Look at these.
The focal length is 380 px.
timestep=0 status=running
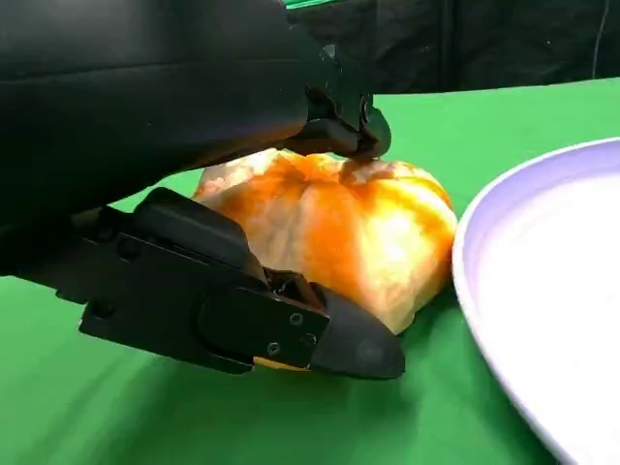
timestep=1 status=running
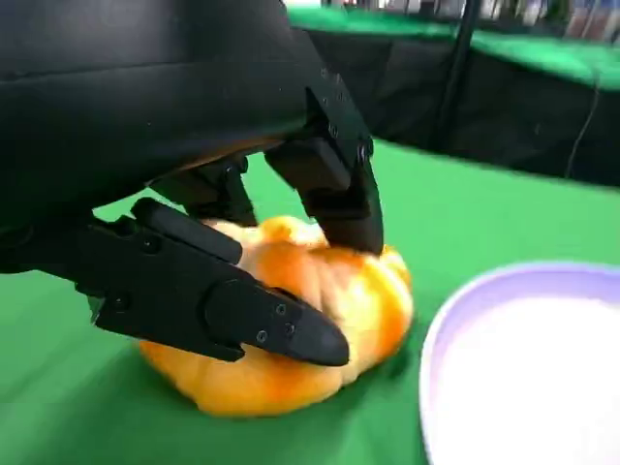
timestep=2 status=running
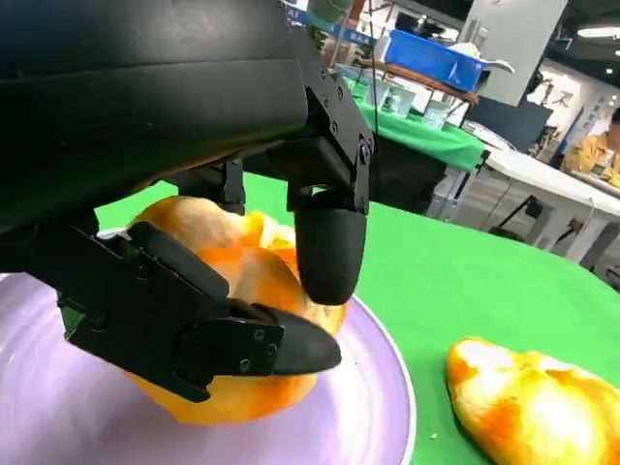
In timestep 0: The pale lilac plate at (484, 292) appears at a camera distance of 13.5cm.
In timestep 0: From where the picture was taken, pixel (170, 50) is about 6.5cm away.
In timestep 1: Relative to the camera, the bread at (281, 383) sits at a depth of 12.9cm.
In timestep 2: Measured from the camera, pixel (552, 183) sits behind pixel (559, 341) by 64.4cm.
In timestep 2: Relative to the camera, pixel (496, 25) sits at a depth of 123.1cm.
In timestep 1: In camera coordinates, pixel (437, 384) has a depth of 14.4cm.
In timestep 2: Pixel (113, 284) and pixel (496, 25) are 148.6cm apart.
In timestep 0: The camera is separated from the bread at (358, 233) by 12.4cm.
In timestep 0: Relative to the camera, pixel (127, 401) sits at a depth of 13.5cm.
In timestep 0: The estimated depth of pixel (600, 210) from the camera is 16.2cm.
